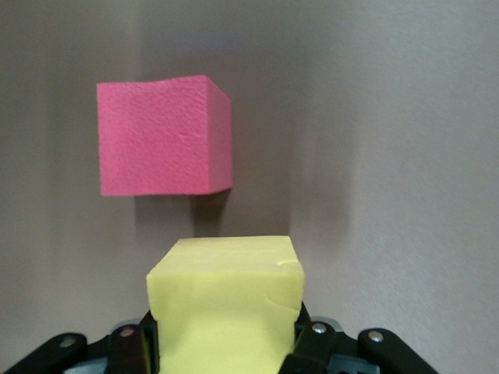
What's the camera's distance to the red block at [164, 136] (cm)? approximately 15.1 centimeters
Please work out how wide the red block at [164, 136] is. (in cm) approximately 7.7 centimeters
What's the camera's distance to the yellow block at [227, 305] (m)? approximately 0.117 meters
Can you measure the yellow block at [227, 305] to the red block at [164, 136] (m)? approximately 0.086 meters
